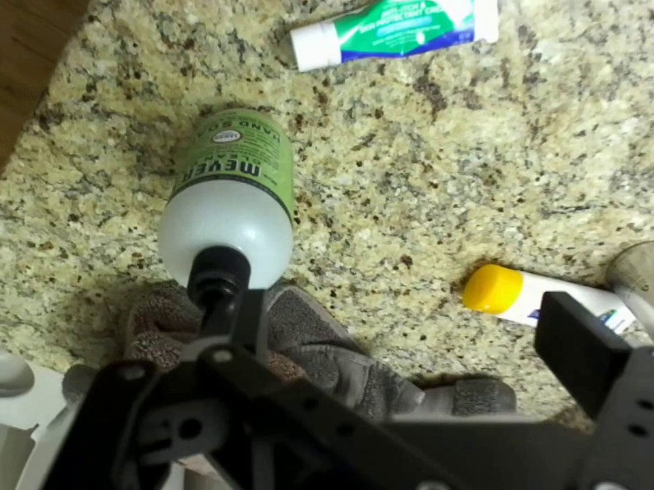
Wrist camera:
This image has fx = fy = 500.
To widen the gap between the soap bottle @ x=228, y=209 and the yellow cap @ x=492, y=290 by nudging only the yellow cap @ x=492, y=290, which side of the yellow cap @ x=492, y=290 do you touch, right or left, in the camera's view?

left

When painting this scene from back to front, would the yellow cap @ x=492, y=290 be painted after the soap bottle @ x=228, y=209?

no

Which wording, closer to or farther from, turns 'the yellow cap @ x=492, y=290 is ___ the lens than the soap bottle @ x=228, y=209' into an incorrect statement?

closer to

If the photo were rotated 90 degrees clockwise, would the yellow cap @ x=492, y=290 appear above or below the soap bottle @ x=228, y=209?

below

